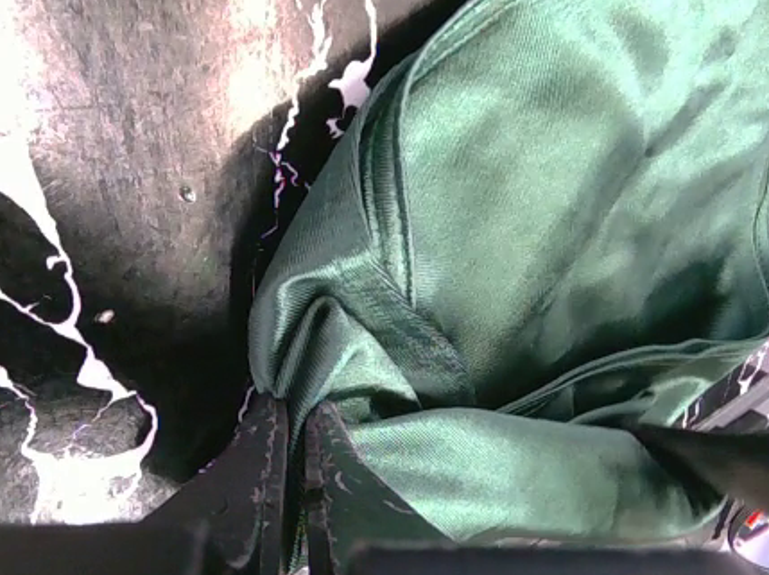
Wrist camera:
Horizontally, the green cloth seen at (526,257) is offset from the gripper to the right.
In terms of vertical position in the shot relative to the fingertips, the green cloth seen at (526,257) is further up.
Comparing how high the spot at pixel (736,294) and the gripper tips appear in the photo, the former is higher.
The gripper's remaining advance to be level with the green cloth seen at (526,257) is 5.6 cm.
